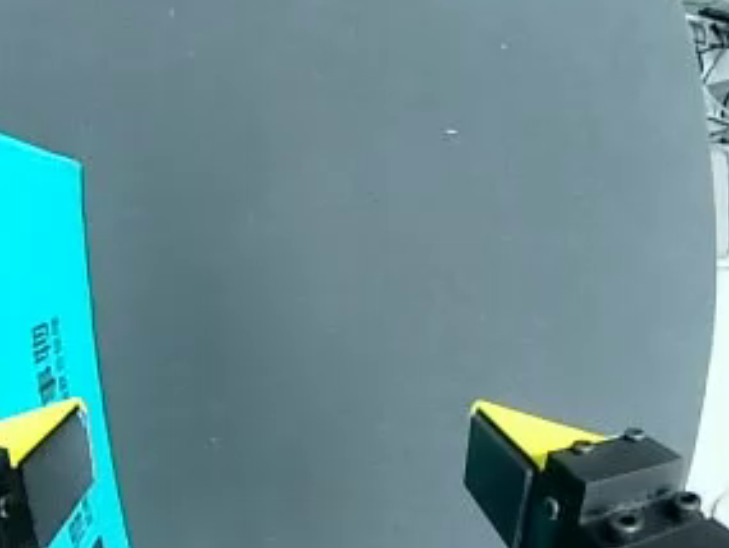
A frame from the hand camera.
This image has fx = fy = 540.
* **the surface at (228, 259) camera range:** 30.6 centimeters.
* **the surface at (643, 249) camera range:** 35.6 centimeters.
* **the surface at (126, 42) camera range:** 28.0 centimeters.
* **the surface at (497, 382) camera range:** 34.5 centimeters.
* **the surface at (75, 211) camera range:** 27.4 centimeters.
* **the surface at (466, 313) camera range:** 33.5 centimeters.
